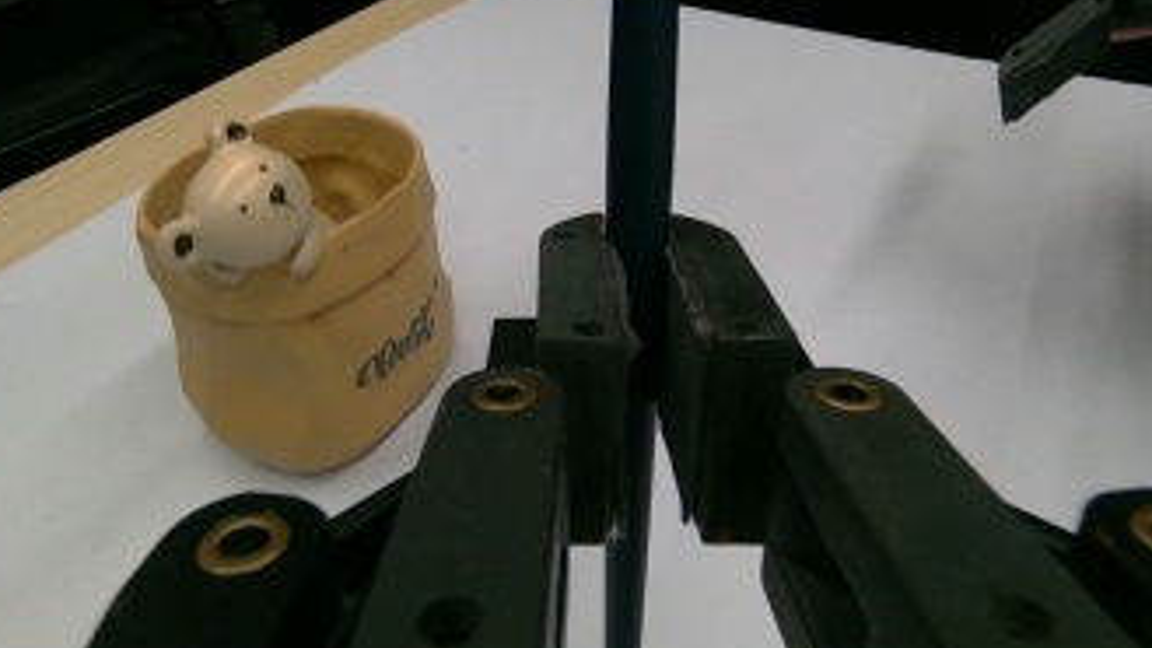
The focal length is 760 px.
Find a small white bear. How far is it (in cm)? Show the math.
Location: (250, 222)
Edge pixels: (189, 186), (322, 250)
Apparent size = √((322 - 189)² + (250 - 186)²) = 148 px
Real size ≈ 3.1 cm
Depth = focal length · real size / apparent size = 760 · 3.1 / 148 = 15.9 cm
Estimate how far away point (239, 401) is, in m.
0.204
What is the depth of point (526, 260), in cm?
29.8
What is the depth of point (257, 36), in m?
1.977
